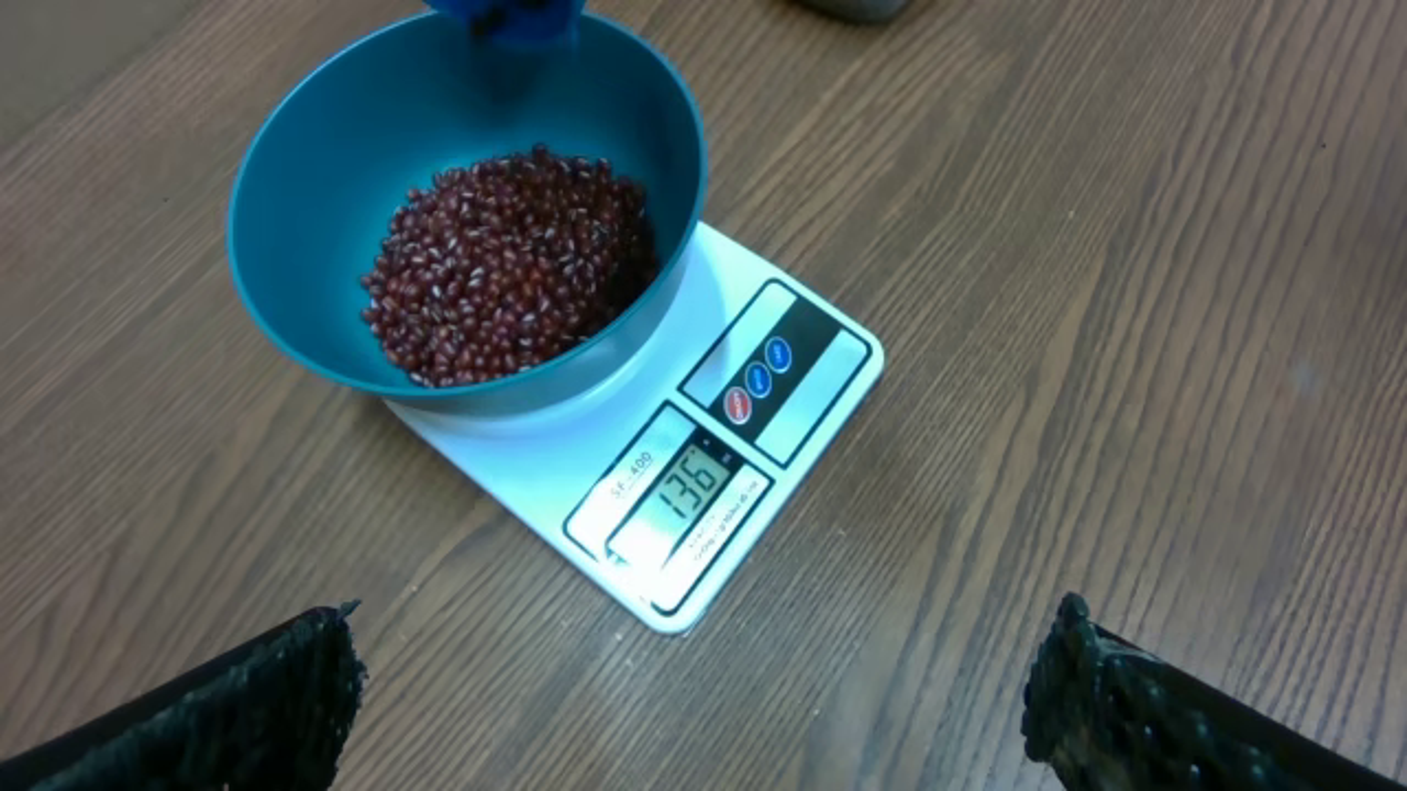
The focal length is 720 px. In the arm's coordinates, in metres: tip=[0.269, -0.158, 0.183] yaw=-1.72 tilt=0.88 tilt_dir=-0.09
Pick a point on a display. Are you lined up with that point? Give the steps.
Display: at (693, 477)
Spot straight below the gripper: (739, 693)
Error right in the picture: about -0.017 m
Error up in the picture: about 0.078 m
Picture right, in the arm's axes = (cos(yaw), sin(yaw)) = (cos(-1.72), sin(-1.72)) = (-0.149, -0.989)
Picture up, in the arm's axes = (-sin(yaw), cos(yaw)) = (0.989, -0.149)
Move = error right * picture right + error up * picture up = -0.017 * (-0.149, -0.989) + 0.078 * (0.989, -0.149) = (0.080, 0.005) m
New position = tip + move = (0.269, -0.158) + (0.080, 0.005) = (0.349, -0.153) m
Length of the move = sqrt(0.080^2 + 0.005^2) = 0.080 m
Lined up (within 0.02 m)? 0.080 >= 0.02, so no
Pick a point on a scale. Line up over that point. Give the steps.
Scale: at (550, 475)
Spot straight below the gripper: (739, 693)
Error right in the picture: about -0.074 m
Error up in the picture: about 0.080 m
Picture right, in the arm's axes = (cos(yaw), sin(yaw)) = (cos(-1.72), sin(-1.72)) = (-0.149, -0.989)
Picture up, in the arm's axes = (-sin(yaw), cos(yaw)) = (0.989, -0.149)
Move = error right * picture right + error up * picture up = -0.074 * (-0.149, -0.989) + 0.080 * (0.989, -0.149) = (0.090, 0.061) m
New position = tip + move = (0.269, -0.158) + (0.090, 0.061) = (0.359, -0.097) m
Length of the move = sqrt(0.090^2 + 0.061^2) = 0.109 m
Lined up already (within 0.02 m)? 0.109 >= 0.02, so no
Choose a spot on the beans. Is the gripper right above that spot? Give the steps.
Beans: at (511, 262)
Spot straight below the gripper: (739, 693)
Error right in the picture: about -0.085 m
Error up in the picture: about 0.153 m
Picture right, in the arm's axes = (cos(yaw), sin(yaw)) = (cos(-1.72), sin(-1.72)) = (-0.149, -0.989)
Picture up, in the arm's axes = (-sin(yaw), cos(yaw)) = (0.989, -0.149)
Move = error right * picture right + error up * picture up = -0.085 * (-0.149, -0.989) + 0.153 * (0.989, -0.149) = (0.164, 0.061) m
New position = tip + move = (0.269, -0.158) + (0.164, 0.061) = (0.433, -0.097) m
Length of the move = sqrt(0.164^2 + 0.061^2) = 0.175 m
Lined up (within 0.02 m)? 0.175 >= 0.02, so no
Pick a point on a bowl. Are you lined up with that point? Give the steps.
Bowl: at (297, 179)
Spot straight below the gripper: (739, 693)
Error right in the picture: about -0.162 m
Error up in the picture: about 0.177 m
Picture right, in the arm's axes = (cos(yaw), sin(yaw)) = (cos(-1.72), sin(-1.72)) = (-0.149, -0.989)
Picture up, in the arm's axes = (-sin(yaw), cos(yaw)) = (0.989, -0.149)
Move = error right * picture right + error up * picture up = -0.162 * (-0.149, -0.989) + 0.177 * (0.989, -0.149) = (0.199, 0.134) m
New position = tip + move = (0.269, -0.158) + (0.199, 0.134) = (0.468, -0.024) m
Length of the move = sqrt(0.199^2 + 0.134^2) = 0.240 m
Lined up (within 0.02 m)? 0.240 >= 0.02, so no
